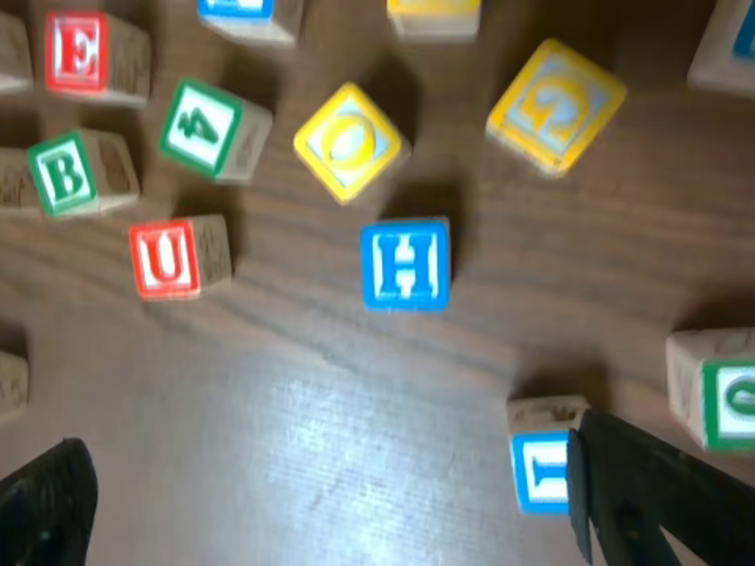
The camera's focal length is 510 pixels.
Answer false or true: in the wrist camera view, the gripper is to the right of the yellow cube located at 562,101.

False.

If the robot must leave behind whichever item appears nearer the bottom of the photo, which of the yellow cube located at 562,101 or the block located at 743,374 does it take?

The yellow cube.

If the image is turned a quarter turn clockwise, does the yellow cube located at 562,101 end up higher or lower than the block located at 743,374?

Higher.

